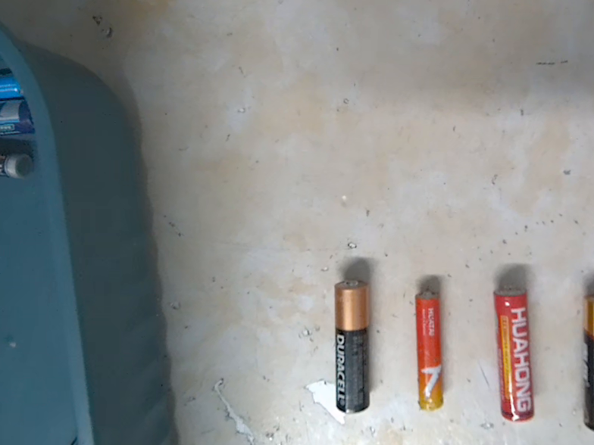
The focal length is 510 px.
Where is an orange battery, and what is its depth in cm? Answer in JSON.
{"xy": [430, 308], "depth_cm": 20.3}
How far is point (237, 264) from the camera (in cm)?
21.7
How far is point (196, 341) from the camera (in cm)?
22.0
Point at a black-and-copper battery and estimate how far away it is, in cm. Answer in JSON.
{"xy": [349, 289], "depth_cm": 20.3}
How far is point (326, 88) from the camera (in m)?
0.210
